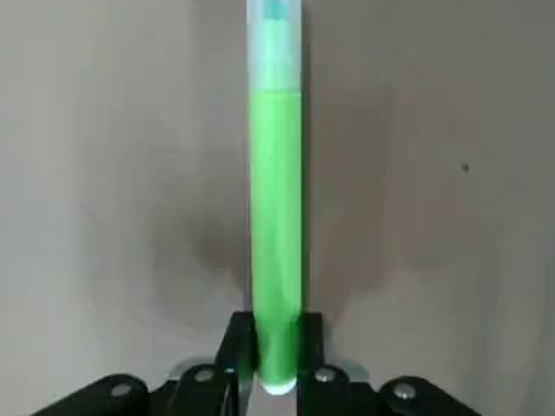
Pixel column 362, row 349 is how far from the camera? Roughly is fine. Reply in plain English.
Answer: The depth is 17 centimeters.
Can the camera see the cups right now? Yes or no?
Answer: No
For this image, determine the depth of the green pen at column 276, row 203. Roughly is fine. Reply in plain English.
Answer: 13 centimeters.
